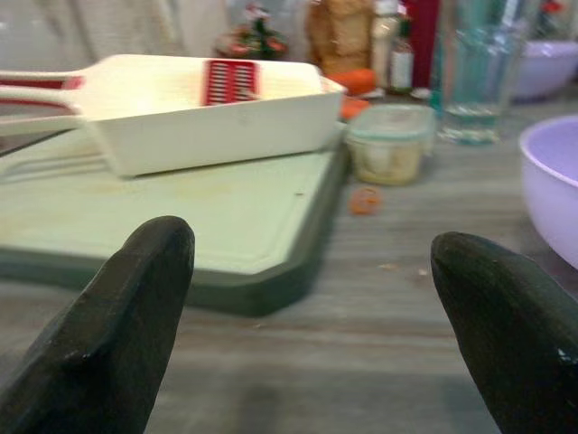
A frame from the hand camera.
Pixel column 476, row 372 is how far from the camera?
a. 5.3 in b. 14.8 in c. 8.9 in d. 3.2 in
d. 3.2 in
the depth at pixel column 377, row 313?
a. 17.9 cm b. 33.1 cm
a. 17.9 cm
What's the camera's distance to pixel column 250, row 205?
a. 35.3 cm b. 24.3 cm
b. 24.3 cm
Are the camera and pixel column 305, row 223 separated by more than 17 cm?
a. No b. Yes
b. Yes
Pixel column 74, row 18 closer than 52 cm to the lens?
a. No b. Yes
a. No
